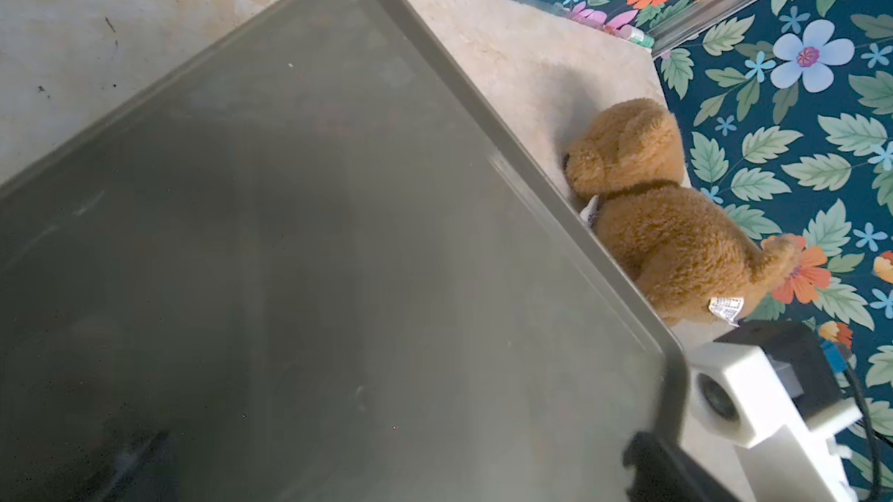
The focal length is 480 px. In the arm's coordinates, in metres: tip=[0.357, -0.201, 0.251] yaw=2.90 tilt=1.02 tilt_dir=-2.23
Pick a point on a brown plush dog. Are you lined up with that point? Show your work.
Brown plush dog: pixel (674, 241)
Where the gripper would land if it went straight down: (341, 451)
Gap right in the picture ≈ 0.382 m
Gap up in the picture ≈ 0.147 m
Picture right, in the arm's axes = (cos(yaw), sin(yaw)) = (cos(2.90), sin(2.90)) = (-0.971, 0.239)
Picture up, in the arm's axes = (-sin(yaw), cos(yaw)) = (-0.239, -0.971)
Move = gap right * picture right + gap up * picture up = 0.382 * (-0.971, 0.239) + 0.147 * (-0.239, -0.971) = (-0.406, -0.051) m
New position = tip + move = (0.357, -0.201) + (-0.406, -0.051) = (-0.049, -0.252) m
Distance to move = sqrt((-0.406)^2 + (-0.051)^2) = 0.409 m
Lined up (within 0.02 m)? 0.409 >= 0.02, so no
